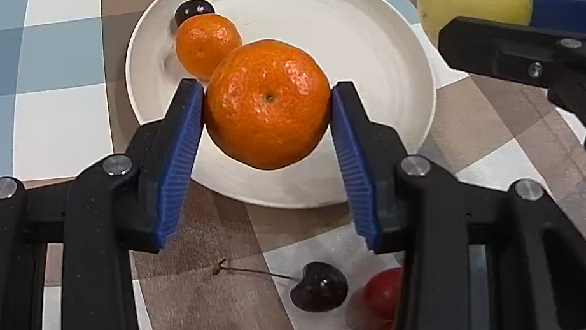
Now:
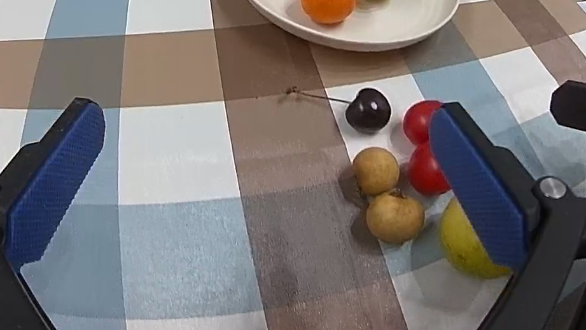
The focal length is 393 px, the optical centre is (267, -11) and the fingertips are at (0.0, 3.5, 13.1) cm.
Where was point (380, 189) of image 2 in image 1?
out of view
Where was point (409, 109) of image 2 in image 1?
[371, 279]
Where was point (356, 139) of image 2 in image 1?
[305, 320]
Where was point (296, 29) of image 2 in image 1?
[226, 186]
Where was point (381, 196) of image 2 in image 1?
out of view
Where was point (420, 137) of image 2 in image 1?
[383, 313]
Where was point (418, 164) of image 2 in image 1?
out of view
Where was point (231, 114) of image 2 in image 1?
[149, 298]
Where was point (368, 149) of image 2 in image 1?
out of view
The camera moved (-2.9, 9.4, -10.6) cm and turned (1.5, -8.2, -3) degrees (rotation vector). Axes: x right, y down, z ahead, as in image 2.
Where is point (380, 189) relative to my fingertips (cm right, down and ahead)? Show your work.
Match in image 1: out of view, so can't triangulate
Depth ≈ 22.3 cm
Right of the camera ≈ 7.4 cm
Down from the camera ≈ 13.0 cm
From the fingertips = (right, down, depth) - fingertips = (7.4, 13.0, 22.3) - (0.0, 3.5, 13.1) = (7.4, 9.5, 9.2) cm
Would the fingertips close on that exact spot? no
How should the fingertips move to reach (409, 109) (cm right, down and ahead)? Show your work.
Match in image 1: (371, 279)
Lens distortion: too large to triangulate
Depth ≈ 27.3 cm
Right of the camera ≈ 10.7 cm
Down from the camera ≈ 9.0 cm
From the fingertips = (right, down, depth) - fingertips = (10.7, 9.0, 27.3) - (0.0, 3.5, 13.1) = (10.7, 5.5, 14.2) cm
Would the fingertips close on that exact spot? no
